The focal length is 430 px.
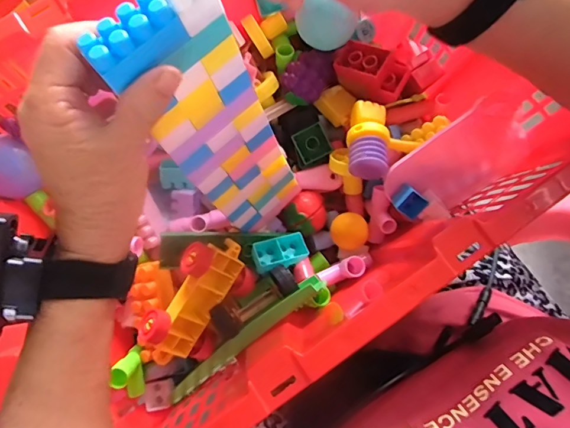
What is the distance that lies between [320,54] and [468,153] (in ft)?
0.552

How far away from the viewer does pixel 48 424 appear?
22.1 cm

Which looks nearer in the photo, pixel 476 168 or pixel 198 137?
pixel 198 137

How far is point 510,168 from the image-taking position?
39.6cm

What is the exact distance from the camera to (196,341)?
1.223 feet

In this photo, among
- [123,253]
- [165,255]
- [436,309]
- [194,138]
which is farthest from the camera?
[436,309]

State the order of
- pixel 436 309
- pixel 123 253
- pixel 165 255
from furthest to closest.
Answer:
1. pixel 436 309
2. pixel 165 255
3. pixel 123 253

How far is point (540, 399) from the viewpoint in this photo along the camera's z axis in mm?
261

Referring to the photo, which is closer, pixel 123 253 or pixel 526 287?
pixel 123 253

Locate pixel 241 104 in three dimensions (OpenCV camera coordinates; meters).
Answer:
(-0.029, -0.073, 0.286)

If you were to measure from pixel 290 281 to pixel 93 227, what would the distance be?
0.179m

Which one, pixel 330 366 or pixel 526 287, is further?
pixel 526 287

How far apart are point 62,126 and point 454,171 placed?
0.331 metres

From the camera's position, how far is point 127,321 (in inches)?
15.84

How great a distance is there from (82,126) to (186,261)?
0.530ft

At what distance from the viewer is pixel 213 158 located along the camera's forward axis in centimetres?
30.3

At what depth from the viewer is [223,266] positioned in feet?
1.231

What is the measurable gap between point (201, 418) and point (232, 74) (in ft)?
0.773

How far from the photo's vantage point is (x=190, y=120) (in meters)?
0.264

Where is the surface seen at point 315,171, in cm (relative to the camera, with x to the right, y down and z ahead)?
(3.1, -4.3, 43.4)

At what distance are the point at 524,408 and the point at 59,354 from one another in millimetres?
273

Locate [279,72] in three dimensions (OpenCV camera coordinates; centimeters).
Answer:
(-0.6, -14.5, 44.0)

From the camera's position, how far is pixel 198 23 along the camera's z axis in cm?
22.0
